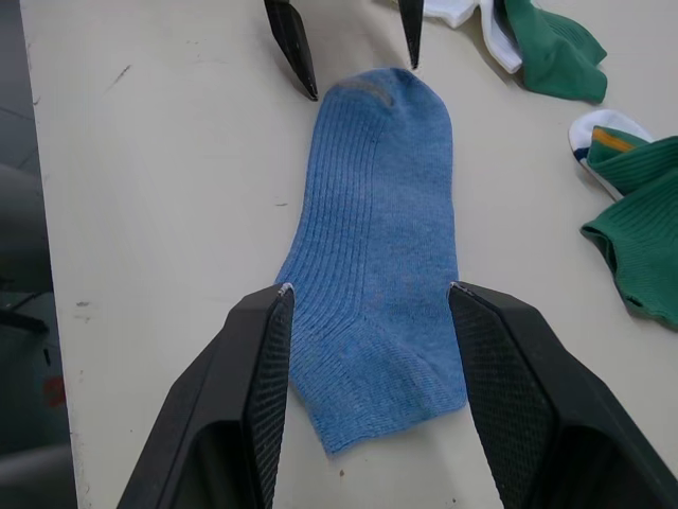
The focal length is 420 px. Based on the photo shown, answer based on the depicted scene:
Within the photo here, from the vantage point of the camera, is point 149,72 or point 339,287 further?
point 149,72

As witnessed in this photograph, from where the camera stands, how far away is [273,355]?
0.250 ft

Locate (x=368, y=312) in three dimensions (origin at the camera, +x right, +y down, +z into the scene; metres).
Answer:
(0.013, 0.025, 0.175)

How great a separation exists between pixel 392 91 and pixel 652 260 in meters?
0.180

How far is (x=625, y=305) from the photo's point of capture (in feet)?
0.746

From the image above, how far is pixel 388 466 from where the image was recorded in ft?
0.495

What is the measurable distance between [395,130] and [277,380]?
7.39 inches

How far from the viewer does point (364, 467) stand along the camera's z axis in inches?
5.87

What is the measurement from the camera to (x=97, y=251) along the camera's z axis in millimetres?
174

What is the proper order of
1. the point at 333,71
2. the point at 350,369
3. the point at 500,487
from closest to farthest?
the point at 500,487 < the point at 350,369 < the point at 333,71

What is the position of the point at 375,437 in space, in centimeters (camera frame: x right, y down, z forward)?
(1.4, 6.9, 15.3)

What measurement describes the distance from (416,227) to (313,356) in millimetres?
84

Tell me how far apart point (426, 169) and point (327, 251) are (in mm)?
82

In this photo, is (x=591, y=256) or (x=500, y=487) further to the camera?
(x=591, y=256)

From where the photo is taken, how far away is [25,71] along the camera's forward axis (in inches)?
8.87

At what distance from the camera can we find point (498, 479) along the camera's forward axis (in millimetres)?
75

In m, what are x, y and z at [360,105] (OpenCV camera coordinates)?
(0.013, -0.084, 0.238)

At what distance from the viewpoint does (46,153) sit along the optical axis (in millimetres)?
190

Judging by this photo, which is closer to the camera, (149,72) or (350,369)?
(350,369)

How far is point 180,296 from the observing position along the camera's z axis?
0.172 meters

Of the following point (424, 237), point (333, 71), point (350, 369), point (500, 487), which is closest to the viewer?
point (500, 487)

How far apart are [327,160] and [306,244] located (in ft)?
0.167
